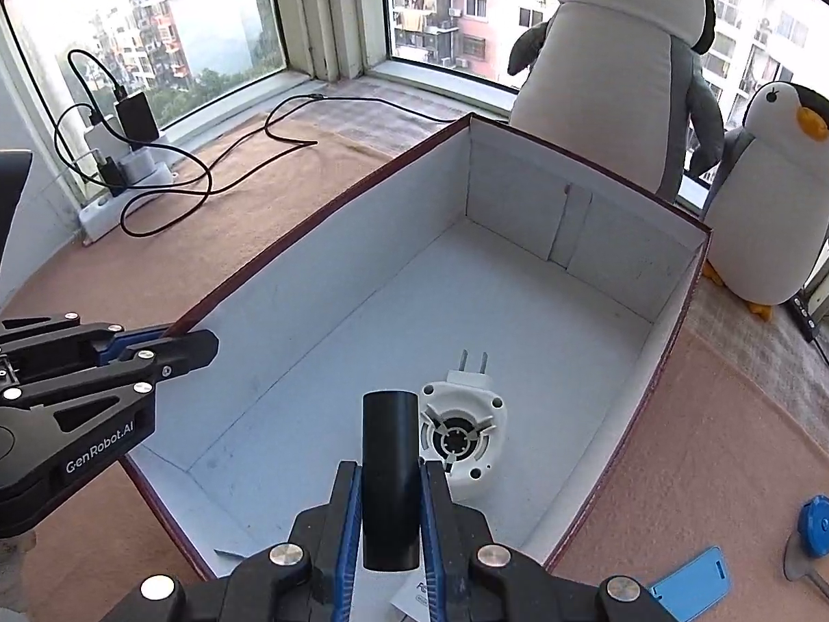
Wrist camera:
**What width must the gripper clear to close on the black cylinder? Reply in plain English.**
A grasp on the black cylinder requires a jaw opening of about 16 millimetres.

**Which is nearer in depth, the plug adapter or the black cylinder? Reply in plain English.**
Measured from the camera, the closer of the plug adapter and the black cylinder is the black cylinder.

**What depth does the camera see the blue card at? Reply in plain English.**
The blue card is at a depth of 185 millimetres.

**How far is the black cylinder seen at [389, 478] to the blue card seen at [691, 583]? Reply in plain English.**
The distance separating the black cylinder and the blue card is roughly 225 millimetres.

